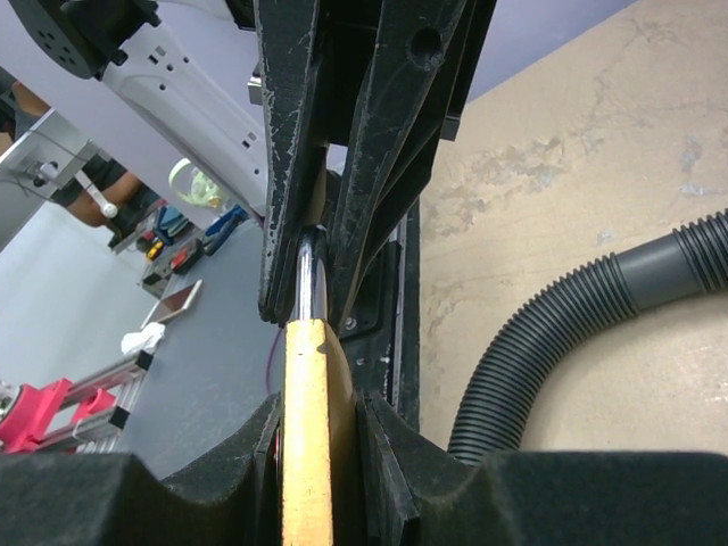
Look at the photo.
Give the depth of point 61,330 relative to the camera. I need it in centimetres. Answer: It's roughly 254.5 centimetres from the lens.
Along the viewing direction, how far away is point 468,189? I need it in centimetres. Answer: I'd say 58.7 centimetres.
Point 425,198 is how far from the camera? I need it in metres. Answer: About 0.629 metres from the camera.
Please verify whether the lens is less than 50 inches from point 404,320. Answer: Yep
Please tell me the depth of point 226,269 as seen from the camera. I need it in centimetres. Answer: 87.1 centimetres from the camera.
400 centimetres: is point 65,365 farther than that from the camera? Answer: Nope
